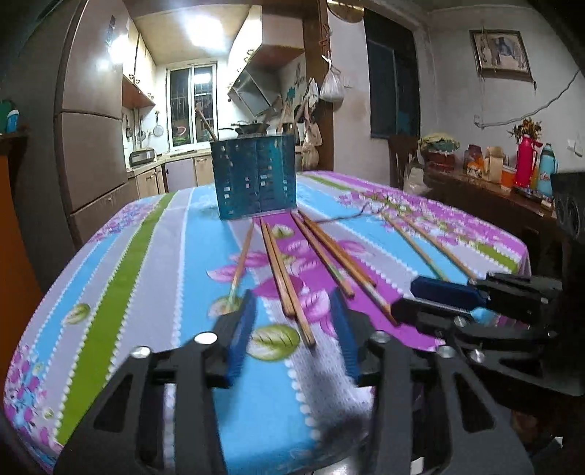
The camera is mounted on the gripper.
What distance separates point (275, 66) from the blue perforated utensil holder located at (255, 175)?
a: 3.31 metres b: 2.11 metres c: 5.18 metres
b
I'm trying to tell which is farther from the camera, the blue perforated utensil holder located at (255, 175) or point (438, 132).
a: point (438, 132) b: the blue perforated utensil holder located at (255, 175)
a
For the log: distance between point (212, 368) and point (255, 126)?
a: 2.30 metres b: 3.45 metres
a
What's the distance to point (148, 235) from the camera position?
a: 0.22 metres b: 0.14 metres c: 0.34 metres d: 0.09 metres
c
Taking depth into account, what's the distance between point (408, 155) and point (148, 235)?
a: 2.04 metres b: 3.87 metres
a
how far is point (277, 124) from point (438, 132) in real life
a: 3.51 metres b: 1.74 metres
b
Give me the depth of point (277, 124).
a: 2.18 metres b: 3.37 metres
a
